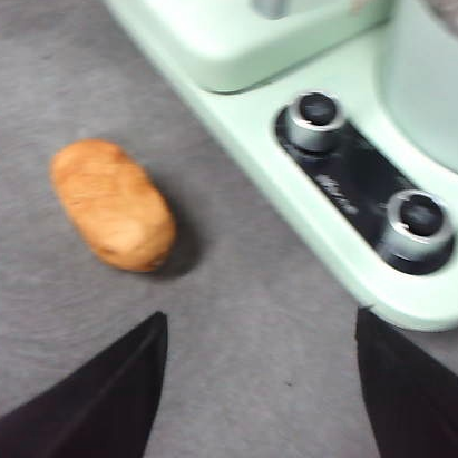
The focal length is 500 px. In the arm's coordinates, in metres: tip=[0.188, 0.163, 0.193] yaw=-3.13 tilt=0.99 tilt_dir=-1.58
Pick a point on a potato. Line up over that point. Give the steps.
Potato: pixel (119, 213)
Spot straight below the gripper: (249, 454)
Offset right in the image ≈ -0.077 m
Offset up in the image ≈ 0.115 m
Image right, in the arm's axes = (cos(yaw), sin(yaw)) = (cos(-3.13), sin(-3.13)) = (-1.000, -0.012)
Image up, in the arm's axes = (-sin(yaw), cos(yaw)) = (0.012, -1.000)
Move = offset right × image right + offset up × image up = -0.077 × (-1.000, -0.012) + 0.115 × (0.012, -1.000) = (0.078, -0.114) m
Target = tip + move = (0.188, 0.163) + (0.078, -0.114) = (0.266, 0.049) m
Distance to move = √(0.078² + (-0.114)²) = 0.138 m
Lined up before the move (within 0.02 m)? 0.138 ≥ 0.02, so no
